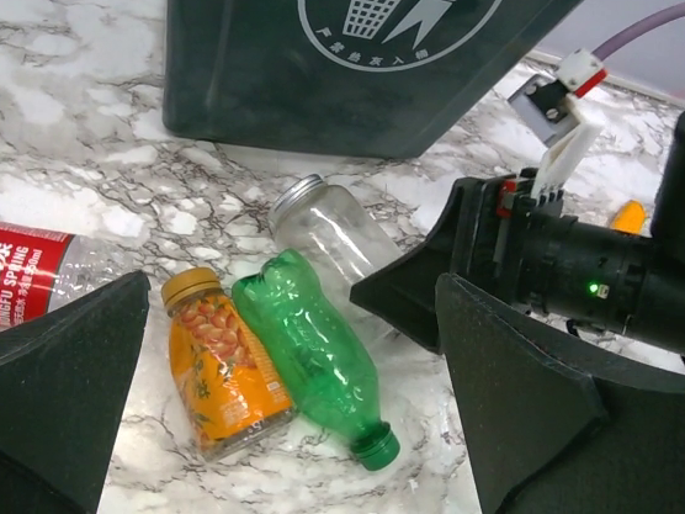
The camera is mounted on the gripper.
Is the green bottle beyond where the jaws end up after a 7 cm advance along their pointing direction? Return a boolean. False
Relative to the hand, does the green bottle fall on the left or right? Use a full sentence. For alignment with the green bottle, the direction of travel is right.
